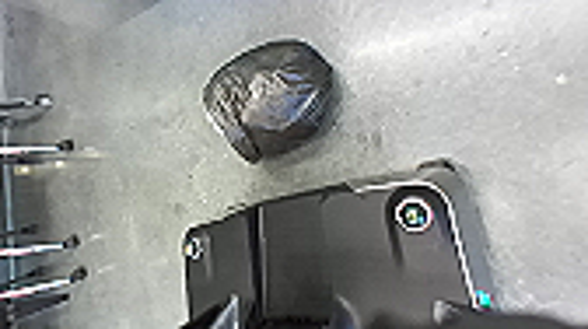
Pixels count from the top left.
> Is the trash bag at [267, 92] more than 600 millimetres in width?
No
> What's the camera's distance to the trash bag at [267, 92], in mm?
762 millimetres
